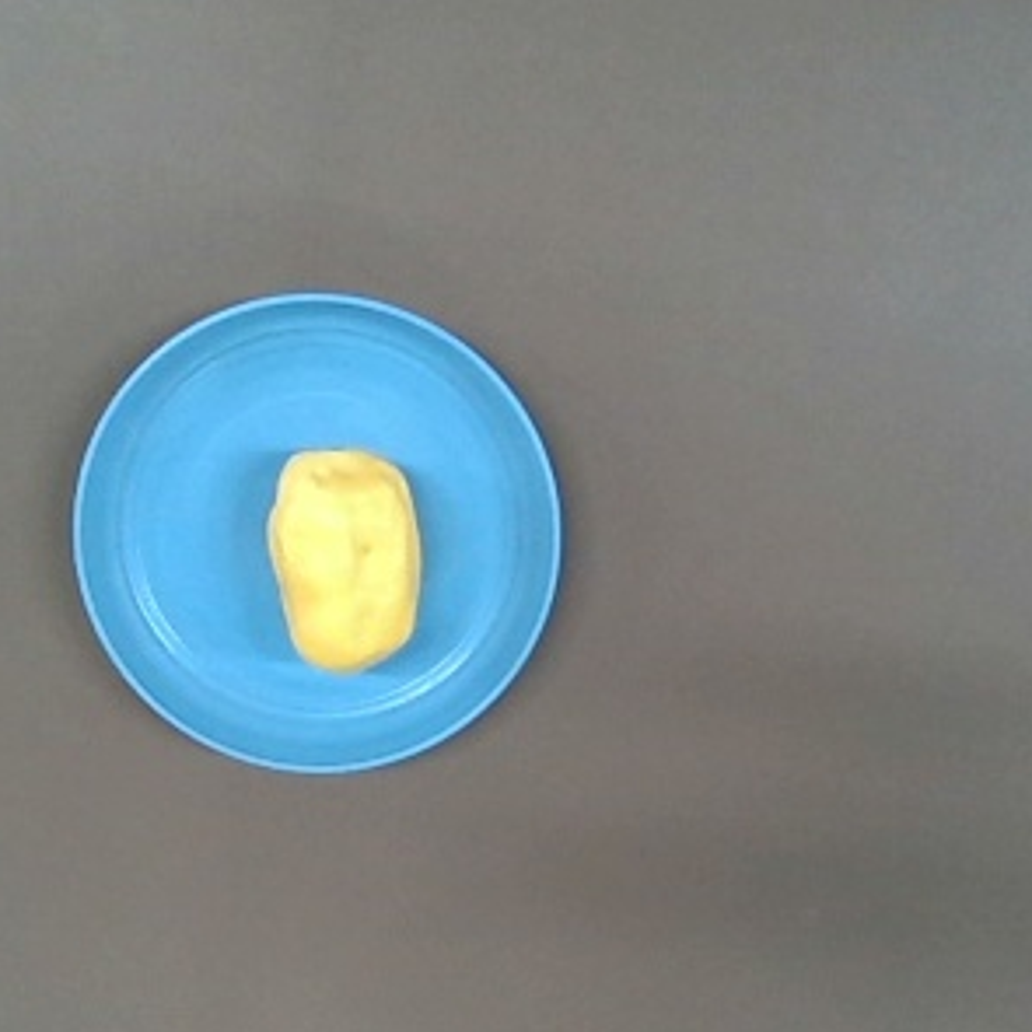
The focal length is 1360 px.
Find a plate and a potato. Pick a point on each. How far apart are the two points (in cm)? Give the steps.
Plate: pixel (295, 372), depth ≈ 55.6 cm
Potato: pixel (341, 522), depth ≈ 53.1 cm
Offset in the image plane ≈ 6.8 cm
Depth offset = 55.6 - 53.1 = 2.5 cm
Total distance = √(offset in the image plane² + depth offset²) = √(6.8² + 2.5²) = 7.2 cm
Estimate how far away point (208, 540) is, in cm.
57.4
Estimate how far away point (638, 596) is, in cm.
58.8
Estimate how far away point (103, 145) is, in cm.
53.4
